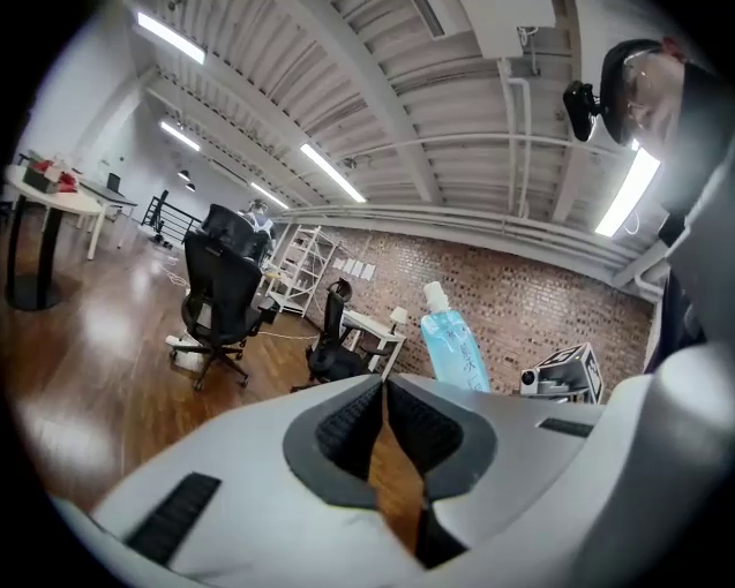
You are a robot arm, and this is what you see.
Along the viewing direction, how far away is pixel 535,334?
Close to 1.45 metres.

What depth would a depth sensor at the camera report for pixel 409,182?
It's 2.35 metres away.

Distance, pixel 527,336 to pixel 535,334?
Roughly 0.10 metres in a straight line.

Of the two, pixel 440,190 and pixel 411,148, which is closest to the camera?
Pixel 411,148, I think.

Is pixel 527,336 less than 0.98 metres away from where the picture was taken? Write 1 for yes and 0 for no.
0

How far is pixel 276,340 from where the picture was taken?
About 2.15 metres from the camera.

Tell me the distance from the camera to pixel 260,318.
Roughly 1.23 metres.

